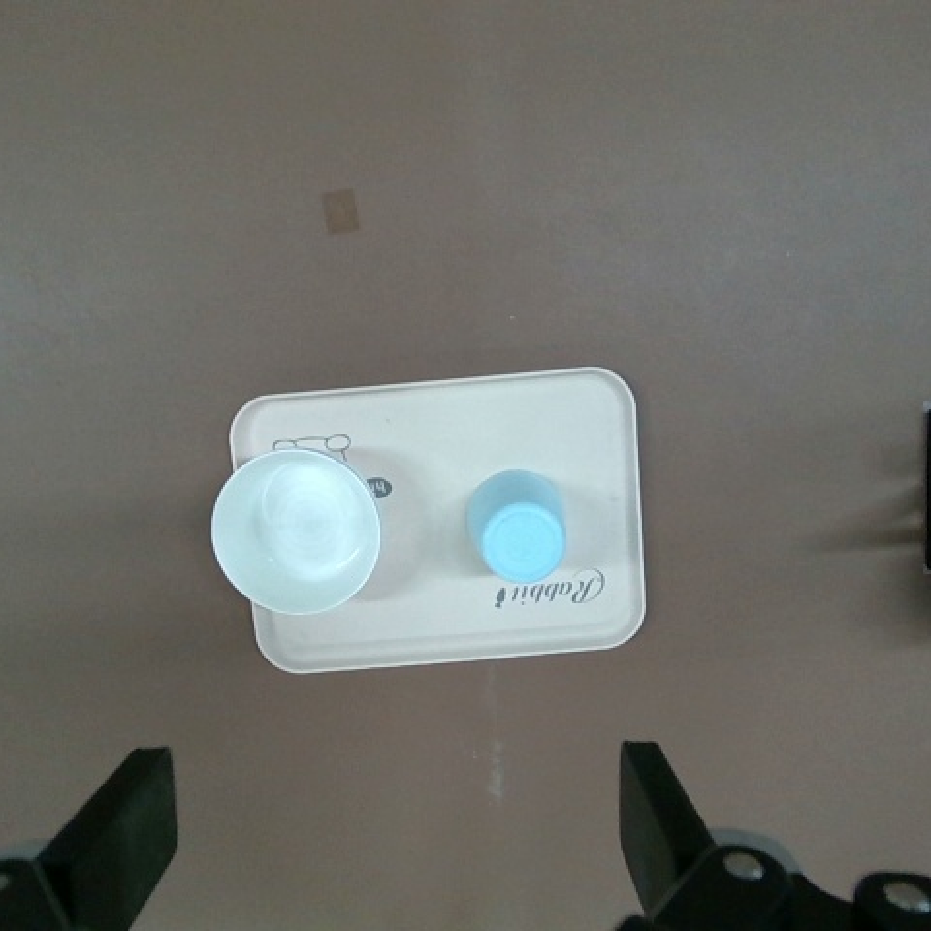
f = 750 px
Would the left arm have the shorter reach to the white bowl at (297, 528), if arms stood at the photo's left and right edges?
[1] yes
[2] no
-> 1
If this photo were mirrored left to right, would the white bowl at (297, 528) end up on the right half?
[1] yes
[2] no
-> 1
